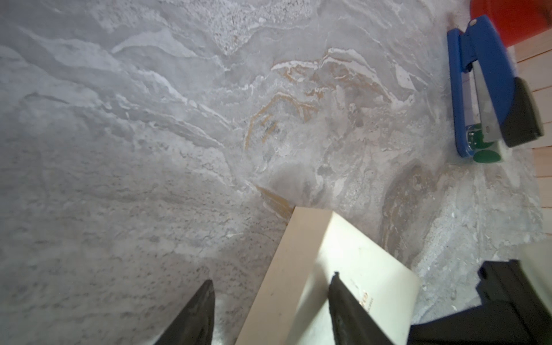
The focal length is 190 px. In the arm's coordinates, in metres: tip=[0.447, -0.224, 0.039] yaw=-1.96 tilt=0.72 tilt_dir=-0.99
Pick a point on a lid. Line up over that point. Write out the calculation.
Lid: pixel (358, 254)
Going straight down, the gripper lands at: (254, 270)
Offset right in the image ≈ 0.044 m
Offset up in the image ≈ 0.012 m
Image right, in the arm's axes = (cos(yaw), sin(yaw)) = (cos(-1.96), sin(-1.96)) = (-0.379, -0.925)
Image up, in the arm's axes = (-sin(yaw), cos(yaw)) = (0.925, -0.379)
Move = offset right * image right + offset up * image up = 0.044 * (-0.379, -0.925) + 0.012 * (0.925, -0.379) = (-0.006, -0.045) m
New position = tip + move = (0.447, -0.224) + (-0.006, -0.045) = (0.441, -0.269) m
Distance to move = sqrt((-0.006)^2 + (-0.045)^2) = 0.045 m
Lined up before the move (within 0.02 m)? 0.045 >= 0.02, so no
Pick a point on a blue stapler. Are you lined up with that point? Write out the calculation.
Blue stapler: pixel (489, 89)
Going straight down, the gripper lands at: (254, 270)
Offset right in the image ≈ 0.272 m
Offset up in the image ≈ 0.156 m
Image right, in the arm's axes = (cos(yaw), sin(yaw)) = (cos(-1.96), sin(-1.96)) = (-0.379, -0.925)
Image up, in the arm's axes = (-sin(yaw), cos(yaw)) = (0.925, -0.379)
Move = offset right * image right + offset up * image up = 0.272 * (-0.379, -0.925) + 0.156 * (0.925, -0.379) = (0.041, -0.311) m
New position = tip + move = (0.447, -0.224) + (0.041, -0.311) = (0.488, -0.535) m
Distance to move = sqrt(0.041^2 + (-0.311)^2) = 0.314 m
Lined up (within 0.02 m)? 0.314 >= 0.02, so no
